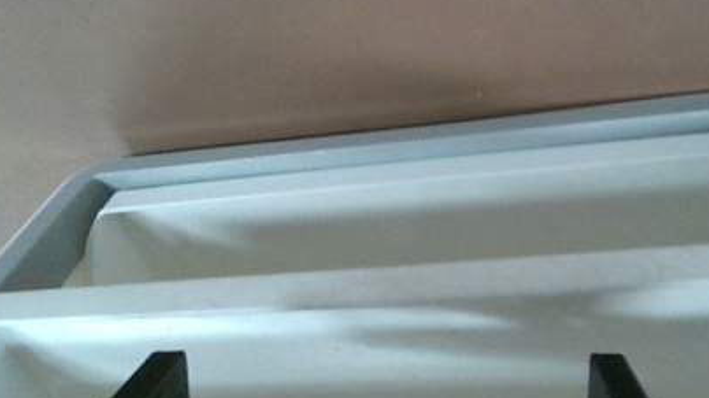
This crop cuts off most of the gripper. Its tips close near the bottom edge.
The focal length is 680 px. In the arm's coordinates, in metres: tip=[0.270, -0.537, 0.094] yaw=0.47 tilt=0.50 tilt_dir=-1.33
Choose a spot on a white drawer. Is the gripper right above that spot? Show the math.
White drawer: at (444, 304)
Spot straight below the gripper: (396, 353)
Gap right in the picture ≈ 0.012 m
Gap up in the picture ≈ 0.020 m
Picture right, in the arm's axes = (cos(yaw), sin(yaw)) = (cos(0.47), sin(0.47)) = (0.892, 0.453)
Picture up, in the arm's axes = (-sin(yaw), cos(yaw)) = (-0.453, 0.892)
Move = gap right × picture right + gap up × picture up = 0.012 × (0.892, 0.453) + 0.020 × (-0.453, 0.892) = (0.002, 0.023) m
Goal = tip + move = (0.270, -0.537) + (0.002, 0.023) = (0.272, -0.514) m
Distance to move = √(0.002² + 0.023²) = 0.023 m
Lined up (within 0.02 m)? 0.023 ≥ 0.02, so no
